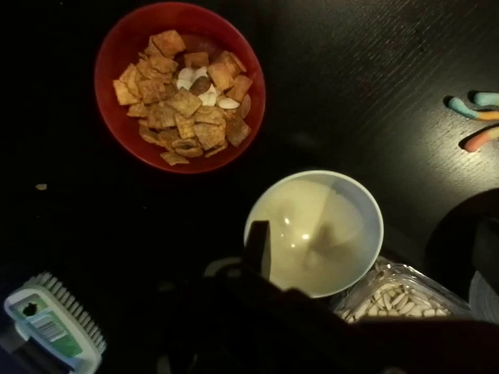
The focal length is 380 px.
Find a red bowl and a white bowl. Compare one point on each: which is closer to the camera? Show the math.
Red bowl: at (183, 17), depth ≈ 28.7 cm
White bowl: at (317, 206), depth ≈ 37.0 cm
Compare the depths: 28.7 < 37.0
Answer: red bowl
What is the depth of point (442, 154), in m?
0.373
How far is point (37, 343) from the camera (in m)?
0.328
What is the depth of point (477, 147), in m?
0.368
